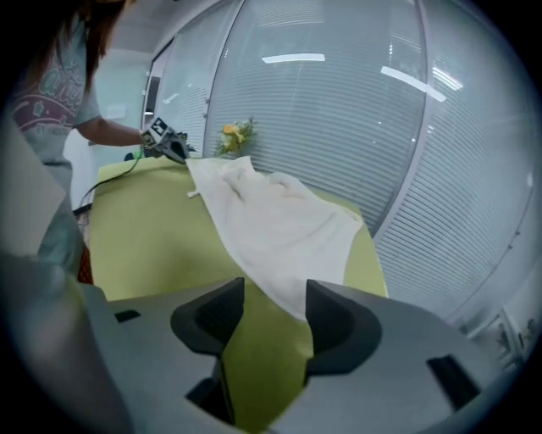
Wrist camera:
1. the camera and the spot at (238, 234) more than 9 cm apart?
Yes.
2. Depth-wise, the spot at (170, 290) or the spot at (231, 135): which comes first?
The spot at (170, 290).
3. How far does the spot at (342, 250) lie from the point of view of this shot? Roughly is fine.
19 cm.
4. What's the z-distance of the spot at (366, 253) from the camera? Roughly is fine.
20 cm.
5. From this vantage point, how far off is the spot at (371, 142)? Roughly is fine.
36 cm.
